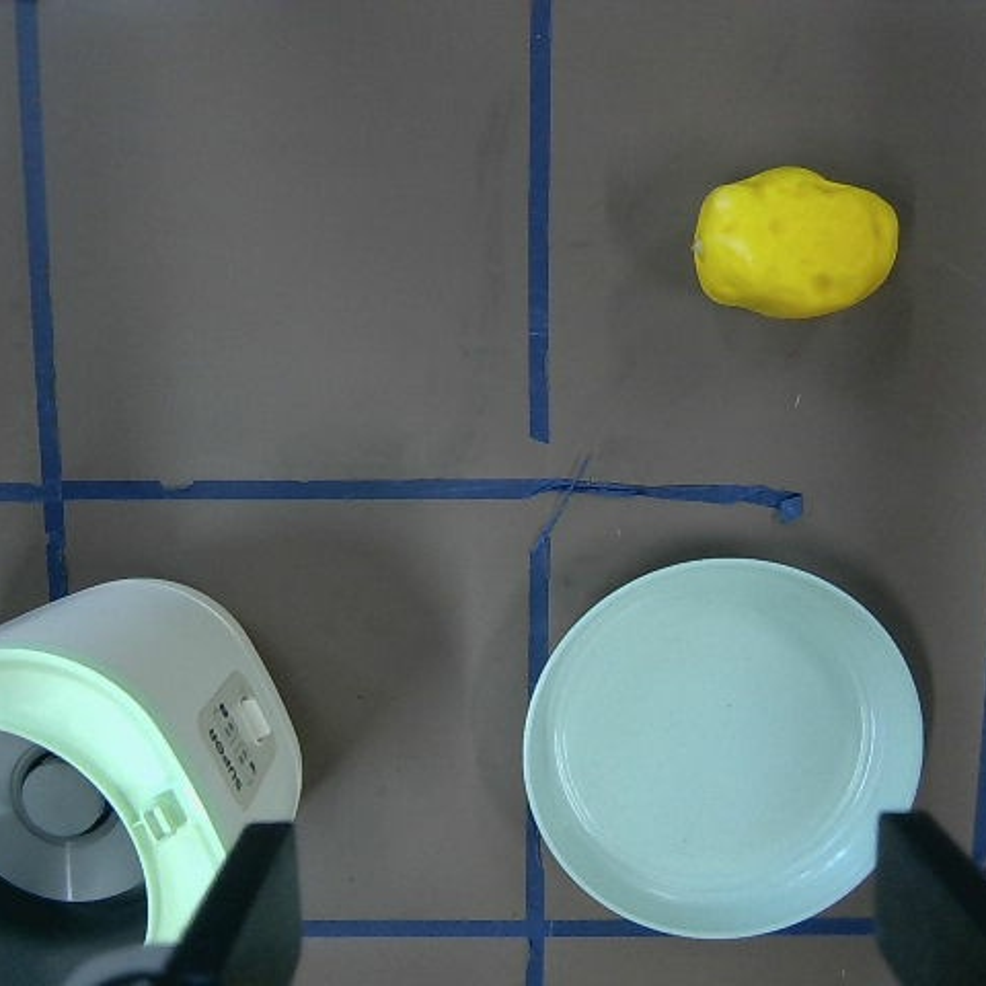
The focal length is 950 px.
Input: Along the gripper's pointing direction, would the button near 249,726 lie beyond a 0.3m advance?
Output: no
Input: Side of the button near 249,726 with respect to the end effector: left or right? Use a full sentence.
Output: Relative to the end effector, the button near 249,726 falls on the left.
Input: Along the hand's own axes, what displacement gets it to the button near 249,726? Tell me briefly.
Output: Shift 0.126m left, 0.066m down and 0.248m forward.
